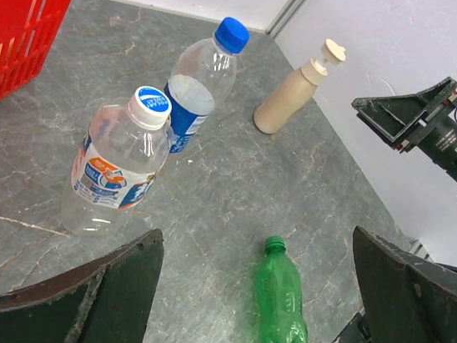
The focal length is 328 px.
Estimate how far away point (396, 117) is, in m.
0.424
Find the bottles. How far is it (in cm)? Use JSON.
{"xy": [279, 294], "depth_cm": 42.5}
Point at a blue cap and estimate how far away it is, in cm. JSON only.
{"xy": [232, 31], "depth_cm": 30.1}
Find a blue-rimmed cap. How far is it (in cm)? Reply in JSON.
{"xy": [150, 103], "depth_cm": 24.7}
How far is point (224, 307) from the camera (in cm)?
42.3
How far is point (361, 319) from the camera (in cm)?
56.7
